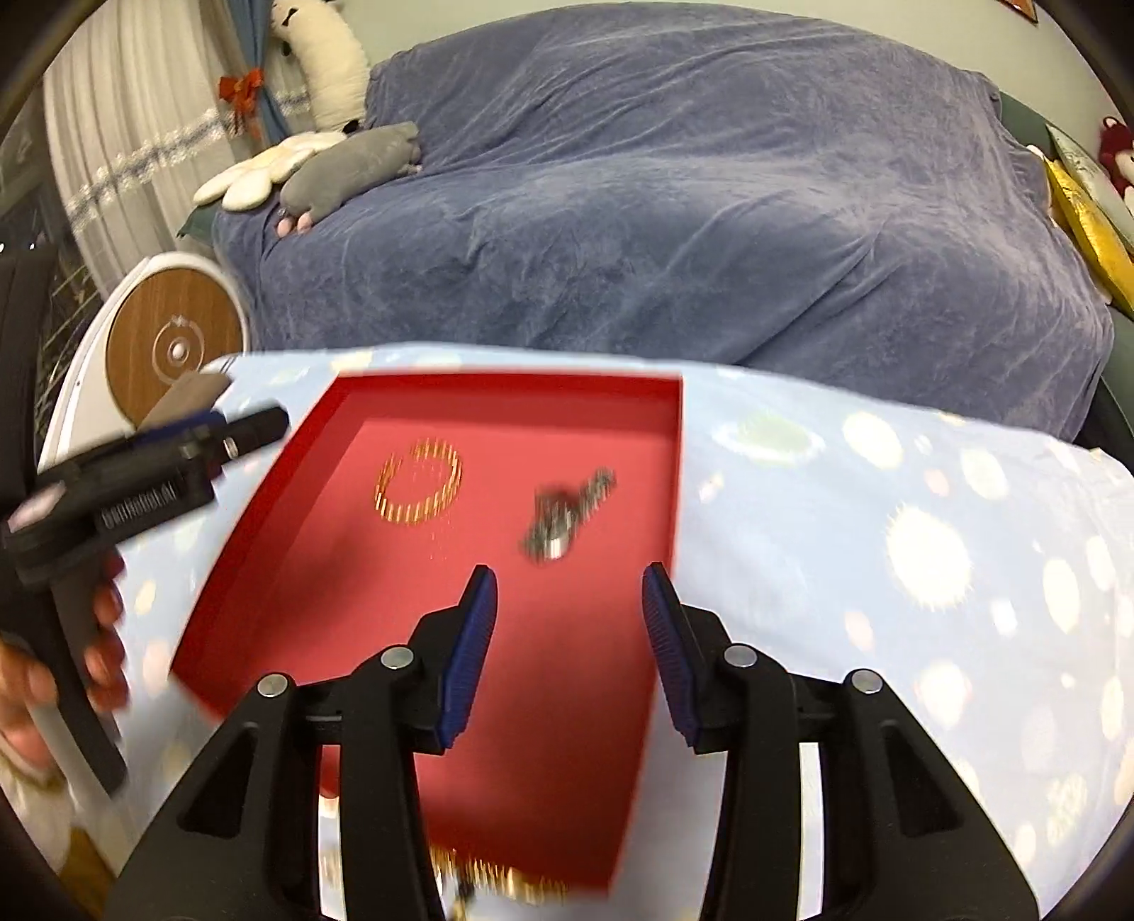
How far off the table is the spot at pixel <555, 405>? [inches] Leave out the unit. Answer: 0.7
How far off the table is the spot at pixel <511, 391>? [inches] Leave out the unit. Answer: 1.0
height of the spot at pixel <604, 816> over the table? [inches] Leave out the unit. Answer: 0.0
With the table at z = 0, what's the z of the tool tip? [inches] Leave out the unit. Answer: 3.1
